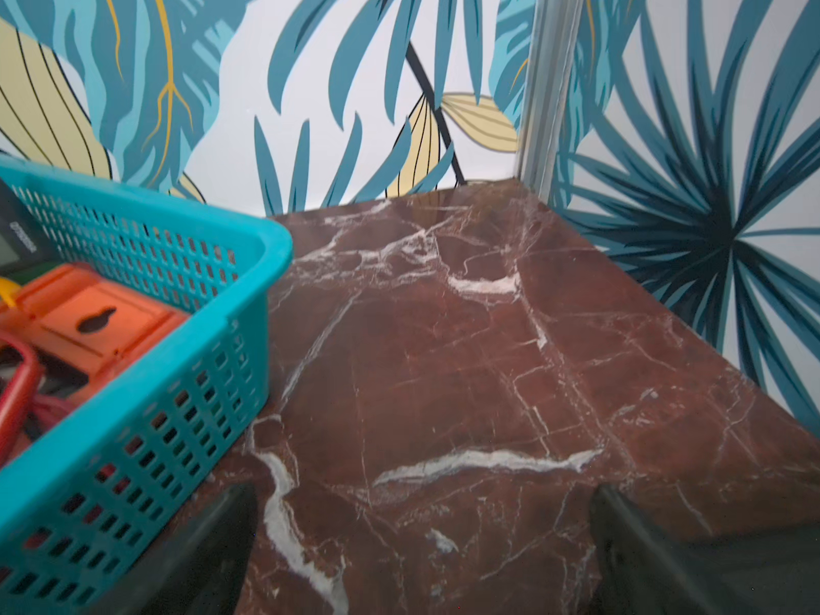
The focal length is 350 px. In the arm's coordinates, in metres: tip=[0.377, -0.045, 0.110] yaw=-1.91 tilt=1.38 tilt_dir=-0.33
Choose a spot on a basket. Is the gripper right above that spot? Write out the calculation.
Basket: at (37, 543)
Where the gripper would land: (426, 606)
Offset right in the image ≈ -0.131 m
Offset up in the image ≈ 0.001 m
Image right, in the arm's axes = (cos(yaw), sin(yaw)) = (cos(-1.91), sin(-1.91)) = (-0.333, -0.943)
Image up, in the arm's axes = (-sin(yaw), cos(yaw)) = (0.943, -0.333)
Move = offset right × image right + offset up × image up = -0.131 × (-0.333, -0.943) + 0.001 × (0.943, -0.333) = (0.045, 0.123) m
New position = tip + move = (0.377, -0.045) + (0.045, 0.123) = (0.422, 0.078) m
Distance to move = √(0.045² + 0.123²) = 0.131 m
Lined up (within 0.02 m)? 0.131 ≥ 0.02, so no
